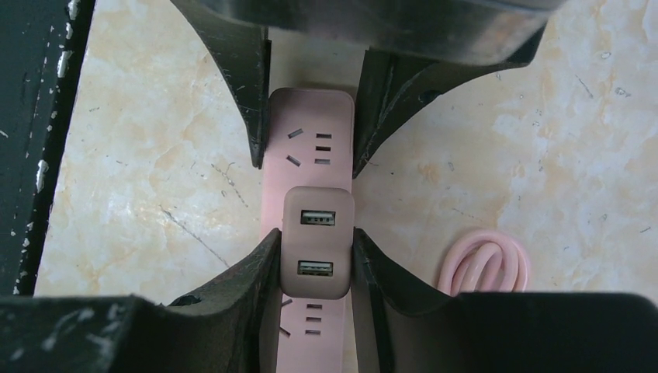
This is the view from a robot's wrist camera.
Seen from the camera, the spot at (x=461, y=353) lies at a depth of 0.041 meters.
The spot at (x=458, y=249) and the spot at (x=461, y=353) sit about 0.183 meters from each other.
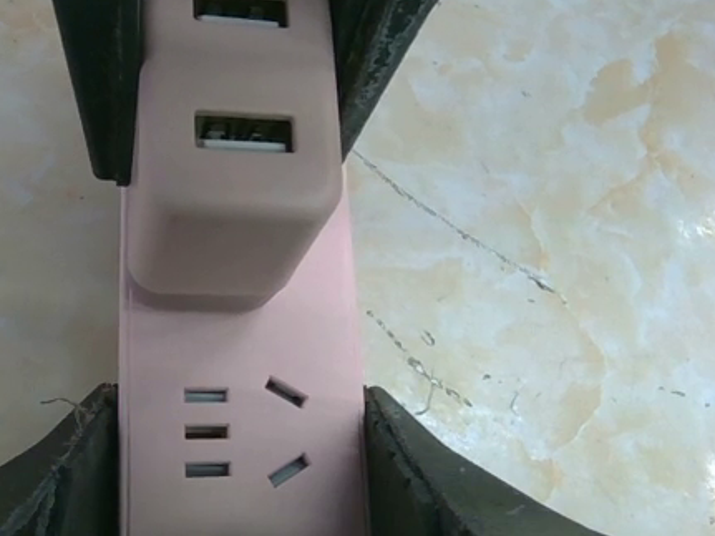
Seen from the camera, the spot at (x=251, y=136) lies at a depth of 0.093 meters.
The spot at (x=251, y=136) and the spot at (x=674, y=392) sit about 0.136 meters from each other.
